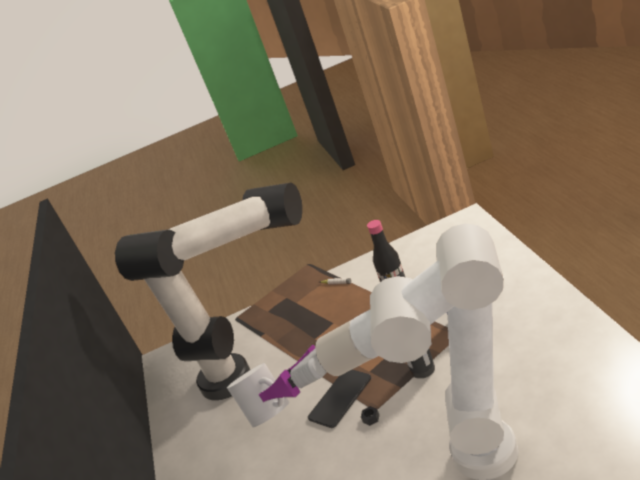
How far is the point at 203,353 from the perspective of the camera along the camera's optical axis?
5.145ft

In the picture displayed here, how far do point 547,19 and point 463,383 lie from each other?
13.754 feet

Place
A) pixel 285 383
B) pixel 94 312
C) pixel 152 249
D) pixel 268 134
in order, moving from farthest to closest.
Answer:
1. pixel 268 134
2. pixel 94 312
3. pixel 152 249
4. pixel 285 383

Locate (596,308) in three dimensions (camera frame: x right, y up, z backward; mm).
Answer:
(567, -140, -1490)

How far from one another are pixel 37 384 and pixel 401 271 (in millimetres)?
830

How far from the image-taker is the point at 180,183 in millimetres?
5045

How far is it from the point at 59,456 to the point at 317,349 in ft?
1.339

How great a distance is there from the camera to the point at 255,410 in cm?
120.1

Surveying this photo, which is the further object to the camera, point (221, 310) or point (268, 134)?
point (268, 134)

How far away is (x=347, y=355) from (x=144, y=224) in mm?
3776

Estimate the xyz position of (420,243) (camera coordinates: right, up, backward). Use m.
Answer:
(0.261, -0.009, -1.888)

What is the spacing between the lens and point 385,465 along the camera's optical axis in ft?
4.377

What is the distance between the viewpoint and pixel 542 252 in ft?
10.294

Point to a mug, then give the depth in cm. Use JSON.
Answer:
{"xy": [251, 397], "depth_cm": 120.0}

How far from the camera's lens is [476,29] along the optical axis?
5.177m

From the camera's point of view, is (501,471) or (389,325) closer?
(389,325)

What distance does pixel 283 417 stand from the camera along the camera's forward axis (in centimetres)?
152.3

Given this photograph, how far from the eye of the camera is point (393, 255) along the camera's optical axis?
5.292ft

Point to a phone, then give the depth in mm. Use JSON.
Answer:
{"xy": [339, 398], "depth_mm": 1502}
